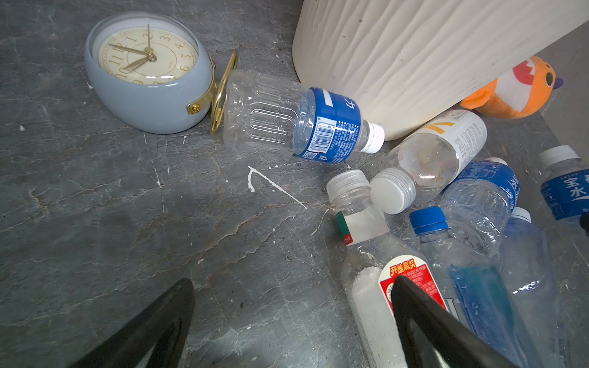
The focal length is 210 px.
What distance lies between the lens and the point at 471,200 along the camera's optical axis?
217 mm

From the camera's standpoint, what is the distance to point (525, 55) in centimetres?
16.9

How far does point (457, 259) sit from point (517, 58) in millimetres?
170

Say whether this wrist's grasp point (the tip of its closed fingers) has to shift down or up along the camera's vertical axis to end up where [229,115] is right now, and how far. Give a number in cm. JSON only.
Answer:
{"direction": "up", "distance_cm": 9.3}

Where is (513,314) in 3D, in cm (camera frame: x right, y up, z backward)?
(18.2, -10.9, -17.1)

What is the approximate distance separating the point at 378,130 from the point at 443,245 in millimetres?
121

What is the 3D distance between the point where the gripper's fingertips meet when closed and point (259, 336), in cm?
9.1

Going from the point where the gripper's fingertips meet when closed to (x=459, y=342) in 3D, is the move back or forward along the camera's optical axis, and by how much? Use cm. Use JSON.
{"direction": "back", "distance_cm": 3.5}

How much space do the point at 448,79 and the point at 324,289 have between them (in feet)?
0.672

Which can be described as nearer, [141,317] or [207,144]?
[141,317]

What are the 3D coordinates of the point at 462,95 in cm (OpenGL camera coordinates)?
(17.0, 7.5, -20.8)

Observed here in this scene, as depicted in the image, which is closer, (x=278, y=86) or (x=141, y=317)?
(x=141, y=317)

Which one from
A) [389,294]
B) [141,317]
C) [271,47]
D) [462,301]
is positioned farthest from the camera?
[271,47]

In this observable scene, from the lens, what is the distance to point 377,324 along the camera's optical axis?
0.142m

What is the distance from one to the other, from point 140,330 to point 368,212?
16.4 cm

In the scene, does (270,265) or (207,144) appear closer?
(270,265)

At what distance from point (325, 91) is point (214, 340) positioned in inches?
8.01

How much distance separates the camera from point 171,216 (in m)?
0.164

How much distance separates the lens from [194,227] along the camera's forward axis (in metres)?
0.167

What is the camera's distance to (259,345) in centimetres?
15.3

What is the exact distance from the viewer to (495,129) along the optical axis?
0.413 metres

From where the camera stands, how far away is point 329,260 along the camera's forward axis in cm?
19.5

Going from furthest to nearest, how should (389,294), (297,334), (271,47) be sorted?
(271,47) → (297,334) → (389,294)

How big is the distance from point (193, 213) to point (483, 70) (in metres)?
0.268

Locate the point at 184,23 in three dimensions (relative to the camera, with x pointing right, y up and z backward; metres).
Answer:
(-0.129, 0.166, -0.241)

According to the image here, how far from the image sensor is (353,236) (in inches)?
6.99

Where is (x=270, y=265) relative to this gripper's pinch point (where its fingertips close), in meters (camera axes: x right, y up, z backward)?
(-0.020, -0.022, -0.081)
